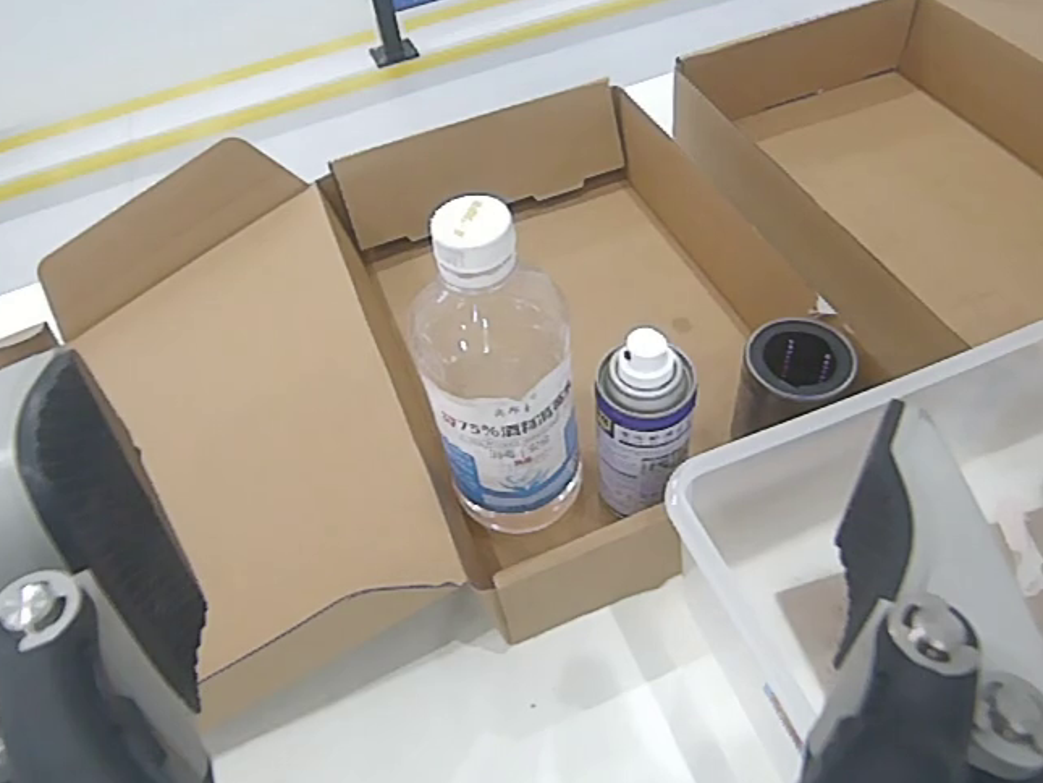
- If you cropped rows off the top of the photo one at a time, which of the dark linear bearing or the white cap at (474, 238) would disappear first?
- The white cap.
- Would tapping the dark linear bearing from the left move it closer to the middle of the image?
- No.
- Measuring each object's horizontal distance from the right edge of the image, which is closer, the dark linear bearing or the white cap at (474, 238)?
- The dark linear bearing.
